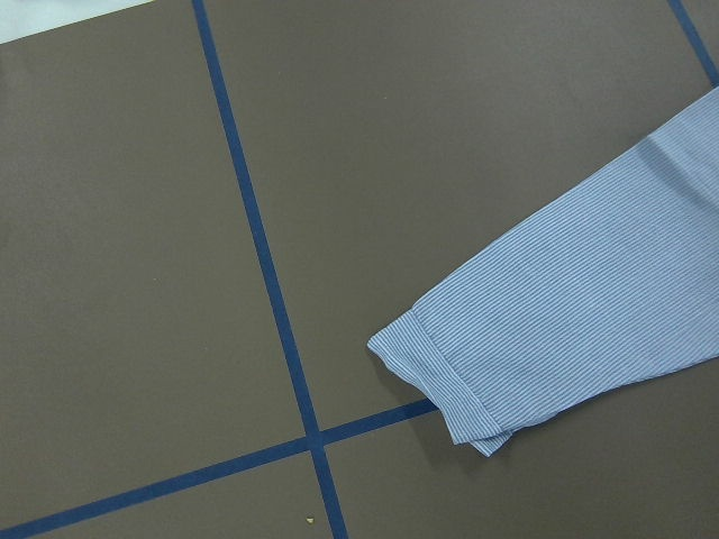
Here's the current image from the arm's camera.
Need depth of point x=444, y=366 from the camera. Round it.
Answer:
The estimated depth of point x=444, y=366 from the camera is 38cm.
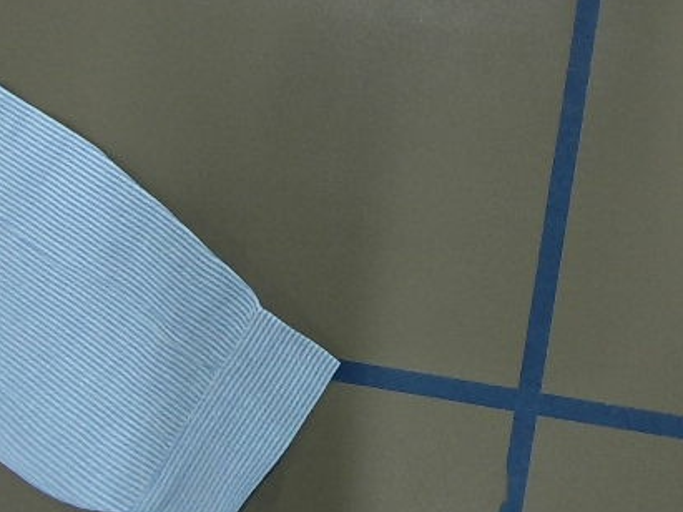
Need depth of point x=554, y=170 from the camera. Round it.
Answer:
The estimated depth of point x=554, y=170 from the camera is 34cm.
